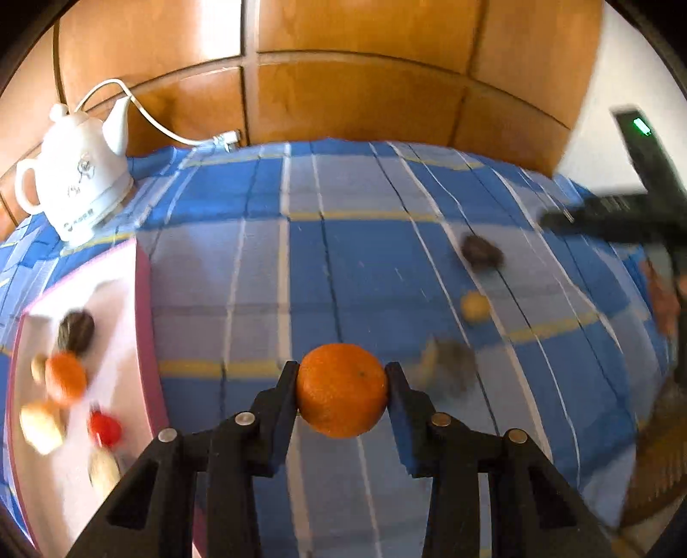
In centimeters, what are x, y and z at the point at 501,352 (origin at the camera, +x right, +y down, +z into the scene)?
(12.6, 4.2, 17.8)

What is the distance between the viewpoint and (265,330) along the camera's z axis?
17.4 cm

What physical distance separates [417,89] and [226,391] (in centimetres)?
50.6

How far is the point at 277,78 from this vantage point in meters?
0.30

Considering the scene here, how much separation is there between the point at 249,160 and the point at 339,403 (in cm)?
35.8

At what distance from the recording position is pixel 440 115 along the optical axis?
15.02 inches

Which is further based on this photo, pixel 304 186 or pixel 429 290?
pixel 304 186

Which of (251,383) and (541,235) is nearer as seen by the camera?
(251,383)

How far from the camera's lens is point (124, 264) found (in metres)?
0.18

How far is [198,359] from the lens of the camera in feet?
0.50

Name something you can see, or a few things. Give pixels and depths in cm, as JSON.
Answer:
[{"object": "pink-rimmed white tray", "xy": [146, 344], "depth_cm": 13.6}, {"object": "round orange tangerine", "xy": [342, 395], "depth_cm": 9.0}]

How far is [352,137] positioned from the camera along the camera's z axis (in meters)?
0.41

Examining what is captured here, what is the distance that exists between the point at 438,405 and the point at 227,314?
0.16 m

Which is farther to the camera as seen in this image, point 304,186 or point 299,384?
point 304,186

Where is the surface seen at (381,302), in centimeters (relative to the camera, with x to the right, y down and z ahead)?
(3.0, 0.2, 19.9)

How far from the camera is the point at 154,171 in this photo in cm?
31.4

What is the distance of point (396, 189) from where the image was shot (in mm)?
301

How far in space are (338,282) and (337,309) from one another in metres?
0.03
